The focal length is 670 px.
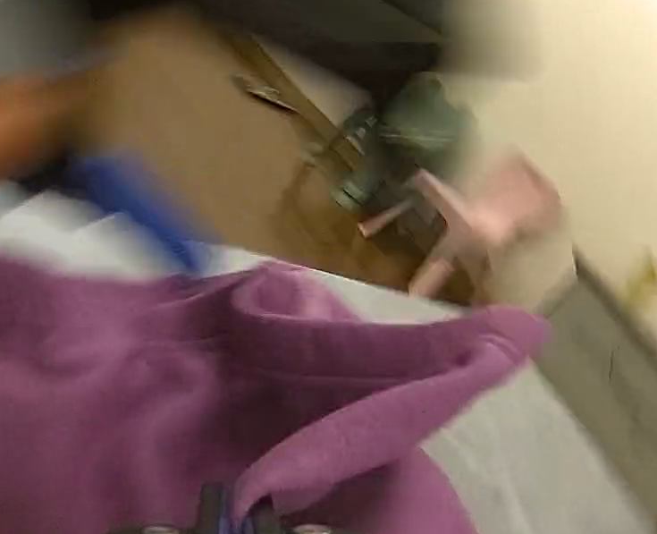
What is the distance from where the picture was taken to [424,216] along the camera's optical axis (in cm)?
235.0

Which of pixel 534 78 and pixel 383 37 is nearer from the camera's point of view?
pixel 383 37

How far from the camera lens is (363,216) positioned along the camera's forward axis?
218.7 cm

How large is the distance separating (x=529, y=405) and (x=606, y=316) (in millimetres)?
1144

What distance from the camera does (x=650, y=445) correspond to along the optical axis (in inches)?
53.66

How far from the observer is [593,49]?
203.8cm

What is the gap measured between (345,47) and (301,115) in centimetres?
281.0

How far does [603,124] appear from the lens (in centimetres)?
197.8

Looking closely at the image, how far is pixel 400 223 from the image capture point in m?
2.34

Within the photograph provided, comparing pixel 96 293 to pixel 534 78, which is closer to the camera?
pixel 96 293

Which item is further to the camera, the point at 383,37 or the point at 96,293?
the point at 96,293

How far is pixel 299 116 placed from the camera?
2810mm

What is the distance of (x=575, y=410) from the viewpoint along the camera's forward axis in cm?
152.1

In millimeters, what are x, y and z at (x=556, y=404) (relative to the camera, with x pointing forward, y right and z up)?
(547, 201, -113)

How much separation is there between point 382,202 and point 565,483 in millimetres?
1909

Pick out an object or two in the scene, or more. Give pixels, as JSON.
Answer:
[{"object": "purple garment", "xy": [87, 404]}]

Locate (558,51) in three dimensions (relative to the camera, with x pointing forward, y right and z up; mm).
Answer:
(2135, 807, 758)

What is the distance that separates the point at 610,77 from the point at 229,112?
131.2 cm
